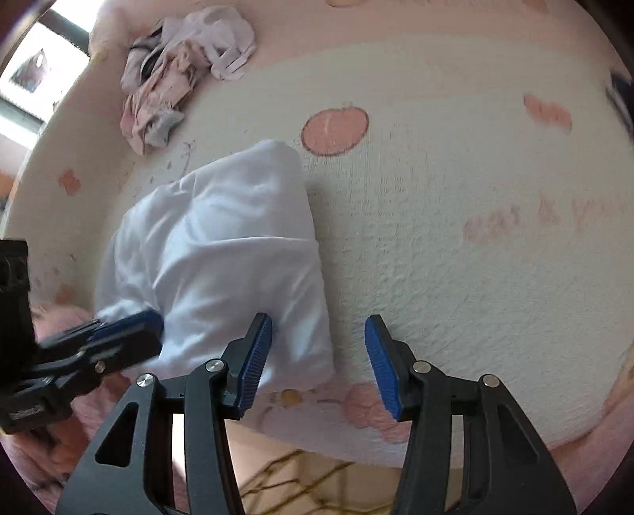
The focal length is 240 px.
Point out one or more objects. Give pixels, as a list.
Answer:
- bedspread [456, 258]

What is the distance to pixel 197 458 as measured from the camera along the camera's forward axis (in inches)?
1.61

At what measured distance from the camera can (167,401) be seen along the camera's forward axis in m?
0.065
